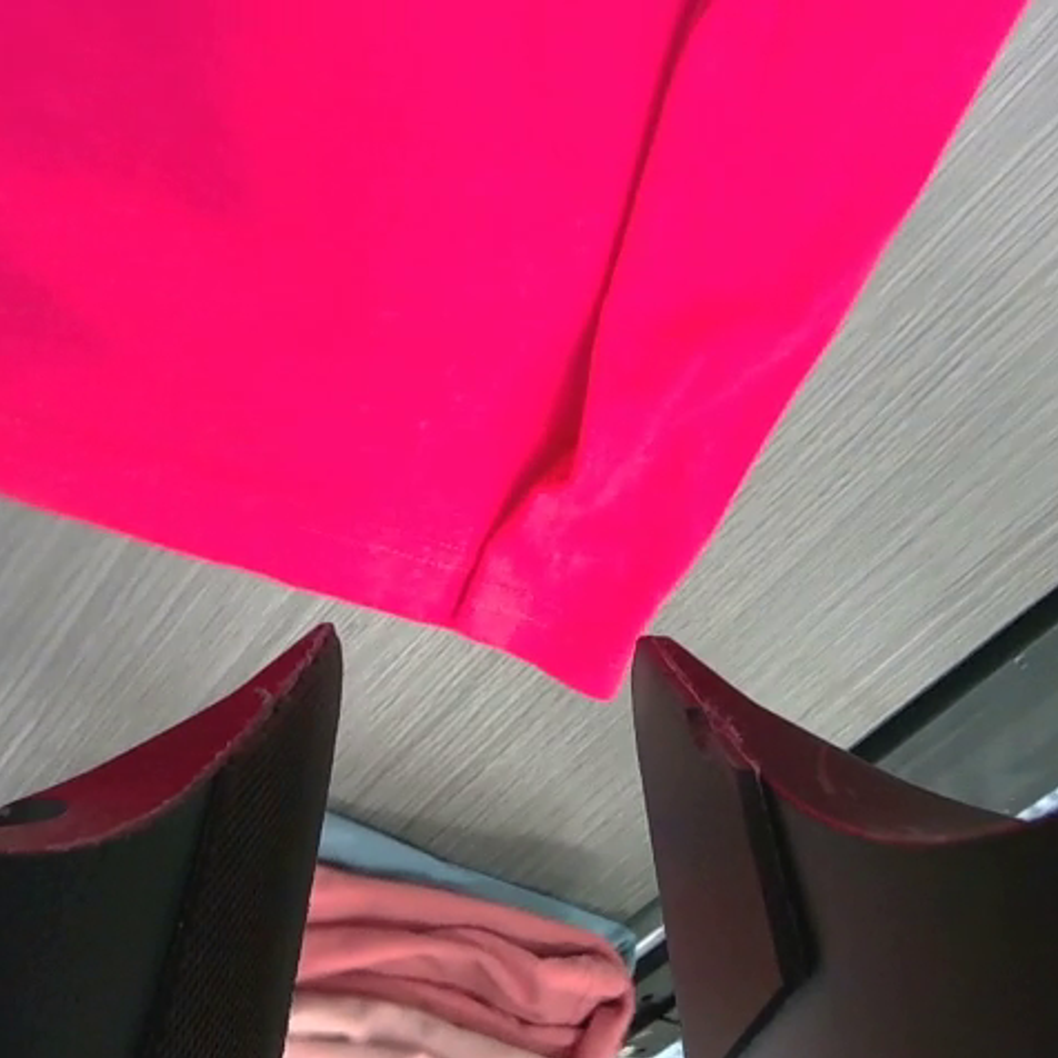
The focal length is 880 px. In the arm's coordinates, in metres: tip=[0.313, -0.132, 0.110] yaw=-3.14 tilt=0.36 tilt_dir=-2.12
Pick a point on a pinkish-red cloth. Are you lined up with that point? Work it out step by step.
Pinkish-red cloth: pixel (336, 1032)
Going straight down, the gripper lands at: (426, 414)
Gap right in the picture ≈ -0.044 m
Gap up in the picture ≈ -0.184 m
Picture right, in the arm's axes = (cos(yaw), sin(yaw)) = (cos(-3.14), sin(-3.14)) = (-1.000, -0.002)
Picture up, in the arm's axes = (-sin(yaw), cos(yaw)) = (0.002, -1.000)
Move = gap right × picture right + gap up × picture up = -0.044 × (-1.000, -0.002) + (-0.184) × (0.002, -1.000) = (0.044, 0.184) m
New position = tip + move = (0.313, -0.132) + (0.044, 0.184) = (0.357, 0.052) m
Length of the move = √(0.044² + 0.184²) = 0.189 m
Lined up (within 0.02 m)? 0.189 ≥ 0.02, so no
